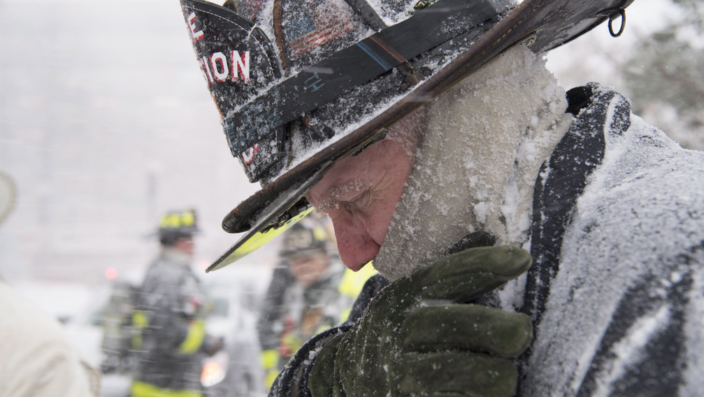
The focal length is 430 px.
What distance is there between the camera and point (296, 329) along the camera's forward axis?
4.16 meters

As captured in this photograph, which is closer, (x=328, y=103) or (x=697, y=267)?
(x=697, y=267)

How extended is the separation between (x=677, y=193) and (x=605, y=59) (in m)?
14.7

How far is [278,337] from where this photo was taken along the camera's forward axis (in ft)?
14.2

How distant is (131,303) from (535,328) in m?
4.73

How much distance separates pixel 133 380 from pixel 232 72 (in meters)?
4.16

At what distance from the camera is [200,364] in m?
4.46

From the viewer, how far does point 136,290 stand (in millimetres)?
4855

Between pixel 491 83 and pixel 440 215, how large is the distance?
35cm

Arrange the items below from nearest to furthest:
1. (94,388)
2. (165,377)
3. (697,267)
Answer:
(697,267)
(94,388)
(165,377)

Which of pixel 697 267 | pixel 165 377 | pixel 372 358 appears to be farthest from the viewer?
pixel 165 377

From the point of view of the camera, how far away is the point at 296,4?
109cm

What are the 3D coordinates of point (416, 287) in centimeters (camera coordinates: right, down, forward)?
(14, 19, 91)

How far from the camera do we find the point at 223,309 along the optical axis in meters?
6.79

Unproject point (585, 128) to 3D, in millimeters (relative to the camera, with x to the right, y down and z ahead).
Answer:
(531, -158, 973)

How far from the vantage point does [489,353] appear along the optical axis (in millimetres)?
752

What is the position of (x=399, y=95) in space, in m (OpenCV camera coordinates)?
(0.11, -0.23, 0.95)

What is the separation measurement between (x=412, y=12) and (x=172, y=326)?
161 inches

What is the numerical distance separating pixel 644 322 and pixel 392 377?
1.45 feet

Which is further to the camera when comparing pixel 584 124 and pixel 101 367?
pixel 101 367

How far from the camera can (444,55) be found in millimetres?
953

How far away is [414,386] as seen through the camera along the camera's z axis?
782 millimetres
